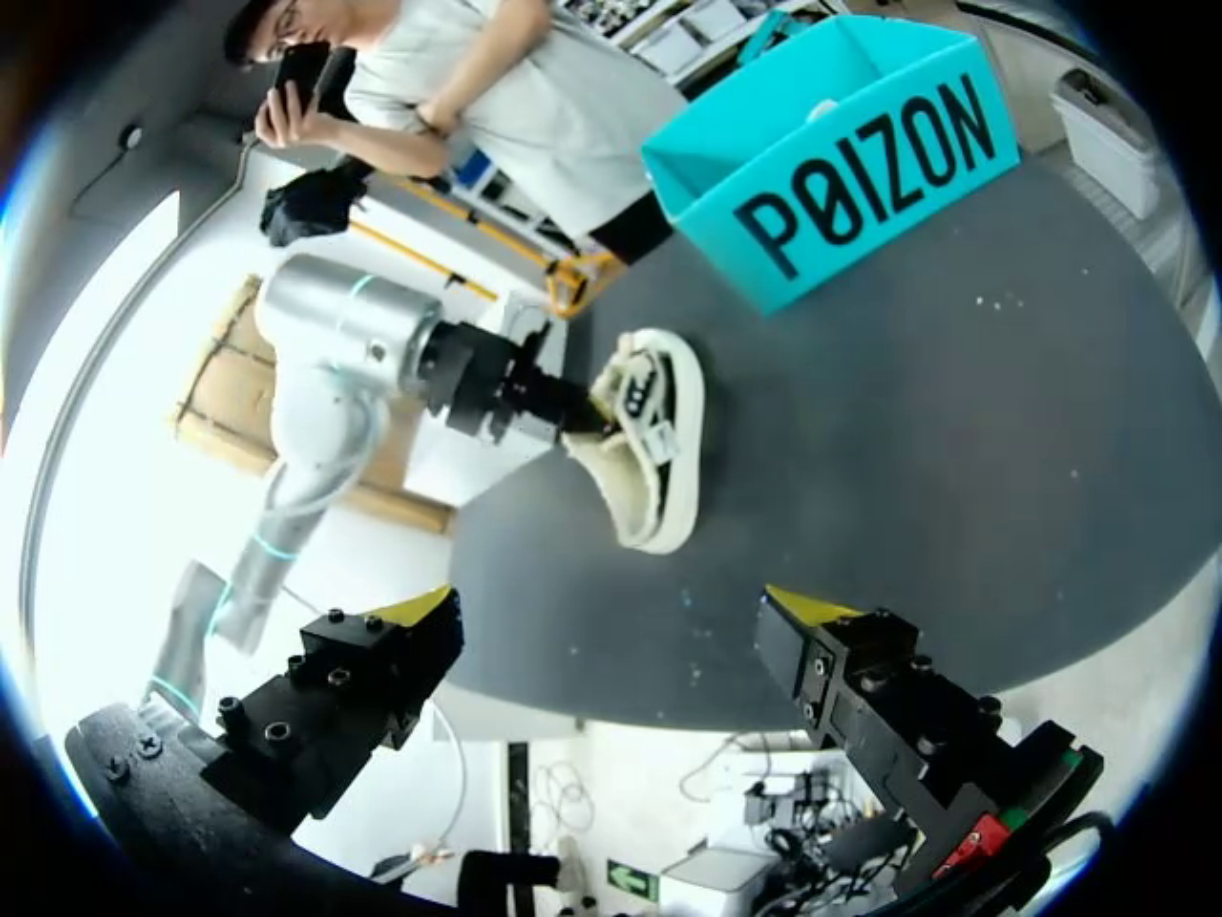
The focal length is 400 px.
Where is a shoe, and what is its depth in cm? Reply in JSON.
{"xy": [642, 467], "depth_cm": 36.4}
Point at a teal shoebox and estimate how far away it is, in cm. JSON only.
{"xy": [783, 190], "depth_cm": 26.7}
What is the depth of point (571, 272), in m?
2.335
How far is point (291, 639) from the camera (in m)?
1.024
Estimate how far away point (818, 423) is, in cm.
31.2
